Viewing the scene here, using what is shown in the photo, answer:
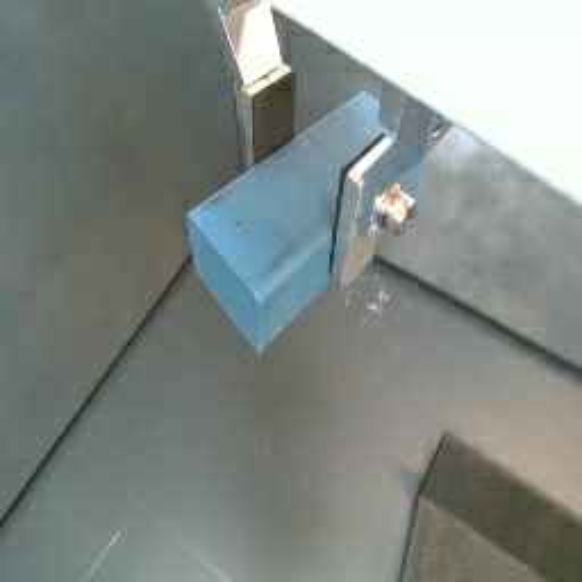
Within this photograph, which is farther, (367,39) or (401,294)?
(401,294)

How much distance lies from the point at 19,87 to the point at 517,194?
40.6cm

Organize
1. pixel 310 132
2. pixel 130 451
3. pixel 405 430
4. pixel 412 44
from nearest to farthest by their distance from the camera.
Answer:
pixel 412 44 → pixel 310 132 → pixel 130 451 → pixel 405 430

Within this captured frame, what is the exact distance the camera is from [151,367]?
0.300 m

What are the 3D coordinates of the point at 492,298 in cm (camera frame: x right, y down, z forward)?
(19.5, 0.4, 33.1)

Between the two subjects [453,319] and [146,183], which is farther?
[453,319]

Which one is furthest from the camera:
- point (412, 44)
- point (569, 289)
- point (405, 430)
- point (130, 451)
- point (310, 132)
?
point (569, 289)

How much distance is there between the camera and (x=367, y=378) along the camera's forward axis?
0.308m

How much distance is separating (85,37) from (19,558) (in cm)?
28.9

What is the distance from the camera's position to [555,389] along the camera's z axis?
0.314 meters

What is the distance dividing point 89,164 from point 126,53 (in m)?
0.083

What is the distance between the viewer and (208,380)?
297 millimetres

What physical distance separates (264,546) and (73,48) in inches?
12.41

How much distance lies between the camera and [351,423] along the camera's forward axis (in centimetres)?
28.9

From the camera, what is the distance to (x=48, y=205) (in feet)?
0.855

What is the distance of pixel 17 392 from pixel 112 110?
17.9 cm

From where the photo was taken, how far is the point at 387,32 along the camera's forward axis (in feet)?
0.242

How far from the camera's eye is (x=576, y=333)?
1.030 ft

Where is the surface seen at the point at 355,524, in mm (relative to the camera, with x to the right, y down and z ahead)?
(52, 125, 256)

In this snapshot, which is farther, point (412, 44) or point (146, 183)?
point (146, 183)

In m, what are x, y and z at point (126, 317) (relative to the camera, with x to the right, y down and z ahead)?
(-0.134, 0.015, 0.300)

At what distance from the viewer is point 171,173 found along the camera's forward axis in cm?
33.2

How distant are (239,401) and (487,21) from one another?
26.2cm
